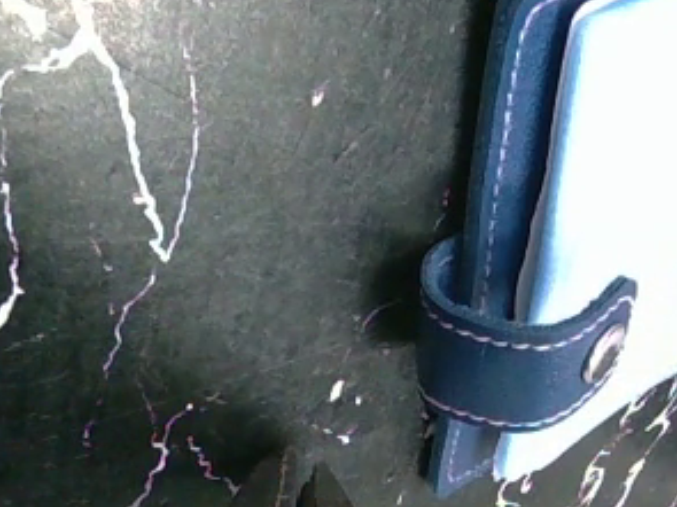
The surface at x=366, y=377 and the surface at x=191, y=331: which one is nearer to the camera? the surface at x=191, y=331
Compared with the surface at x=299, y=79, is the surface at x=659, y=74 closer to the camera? nope
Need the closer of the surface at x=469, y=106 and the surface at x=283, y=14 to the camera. the surface at x=283, y=14
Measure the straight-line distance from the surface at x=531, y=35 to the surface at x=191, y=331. approx. 5.7 cm
